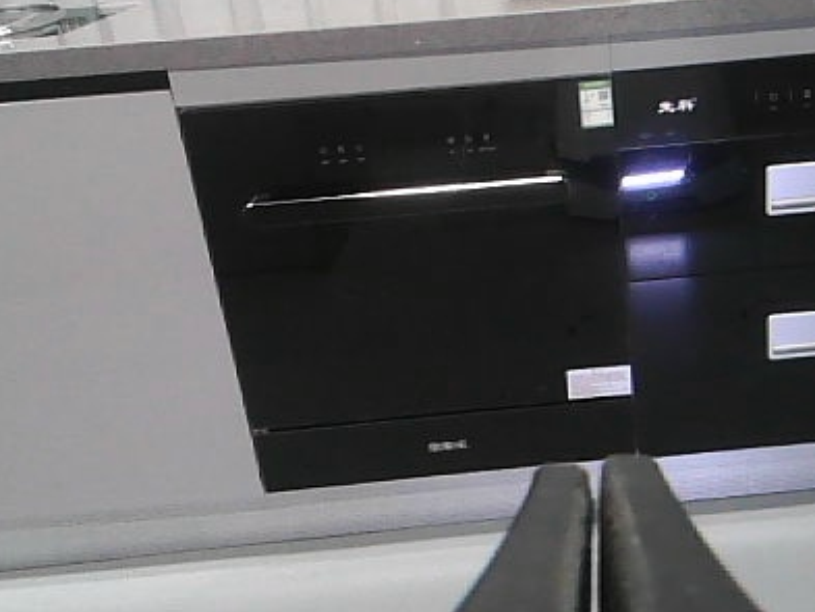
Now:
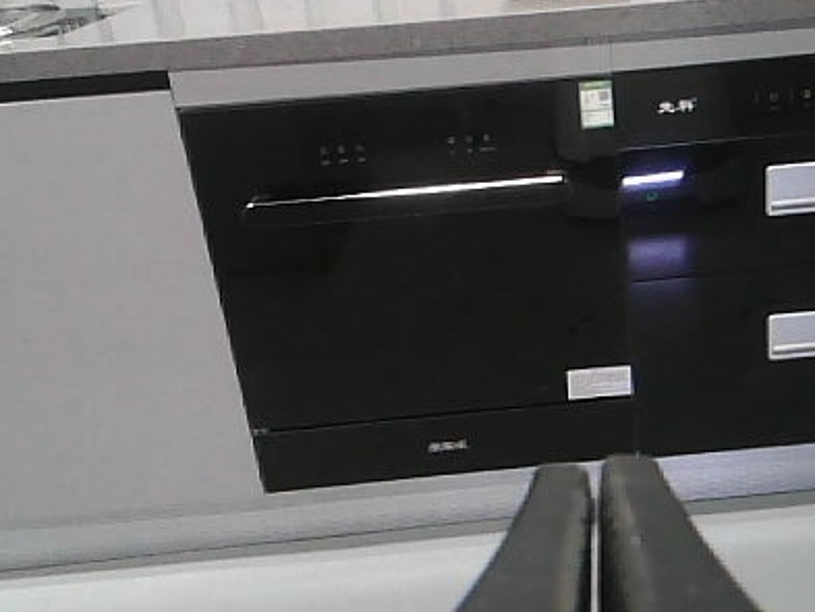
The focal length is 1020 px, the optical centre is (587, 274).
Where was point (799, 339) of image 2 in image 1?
[799, 339]
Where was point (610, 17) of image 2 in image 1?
[610, 17]
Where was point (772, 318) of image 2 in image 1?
[772, 318]
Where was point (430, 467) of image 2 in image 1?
[430, 467]
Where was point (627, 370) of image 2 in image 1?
[626, 370]
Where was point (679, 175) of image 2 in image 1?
[678, 174]
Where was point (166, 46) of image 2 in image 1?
[166, 46]
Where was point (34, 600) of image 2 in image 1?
[33, 600]
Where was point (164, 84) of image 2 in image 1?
[164, 83]
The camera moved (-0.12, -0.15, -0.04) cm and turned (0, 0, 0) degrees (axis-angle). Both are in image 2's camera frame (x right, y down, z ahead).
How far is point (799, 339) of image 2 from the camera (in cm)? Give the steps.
Match in image 1: (799, 339)
Lens distortion: small
Without the rotation = (799, 339) rotated by (0, 0, 0) degrees = (799, 339)
Parallax in x = 799 - 799 = 0 px, too small to triangulate
Depth by eye ≈ 155.4 cm
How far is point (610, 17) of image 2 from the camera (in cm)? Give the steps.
Match in image 1: (610, 17)
Lens distortion: small
Without the rotation = (610, 17) rotated by (0, 0, 0) degrees = (610, 17)
Parallax in x = 610 - 610 = 0 px, too small to triangulate
Depth by eye ≈ 134.3 cm
